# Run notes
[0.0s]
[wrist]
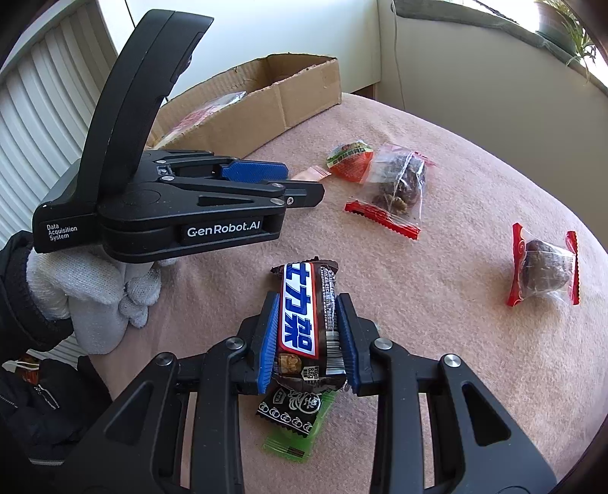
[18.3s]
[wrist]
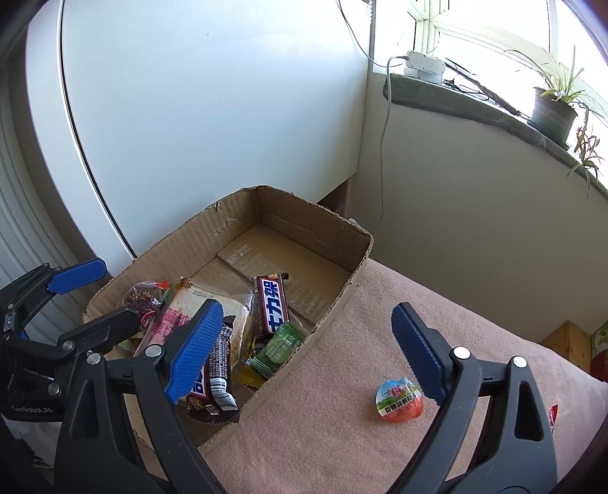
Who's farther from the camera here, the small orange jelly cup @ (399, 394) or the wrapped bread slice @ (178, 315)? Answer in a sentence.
It's the wrapped bread slice.
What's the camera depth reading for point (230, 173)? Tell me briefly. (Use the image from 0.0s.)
162 mm or so.
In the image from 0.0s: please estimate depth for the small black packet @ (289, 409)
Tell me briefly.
90 mm or so.
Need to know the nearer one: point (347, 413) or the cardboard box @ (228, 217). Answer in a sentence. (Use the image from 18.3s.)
It looks like point (347, 413) is nearer.
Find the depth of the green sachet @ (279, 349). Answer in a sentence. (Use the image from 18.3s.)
The camera is 168 mm from the green sachet @ (279, 349).
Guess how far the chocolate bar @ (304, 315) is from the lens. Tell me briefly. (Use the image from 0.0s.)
About 103 mm.
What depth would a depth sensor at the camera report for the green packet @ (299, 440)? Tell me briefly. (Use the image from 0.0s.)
Depth: 85 mm.
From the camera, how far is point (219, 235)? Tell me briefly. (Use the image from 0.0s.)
91 mm.
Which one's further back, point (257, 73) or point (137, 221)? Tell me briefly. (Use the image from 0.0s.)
Point (257, 73).
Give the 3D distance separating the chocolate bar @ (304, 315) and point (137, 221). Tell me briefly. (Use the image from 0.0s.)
Around 80 mm.
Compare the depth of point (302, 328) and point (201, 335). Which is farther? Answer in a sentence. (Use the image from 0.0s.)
It's point (201, 335).
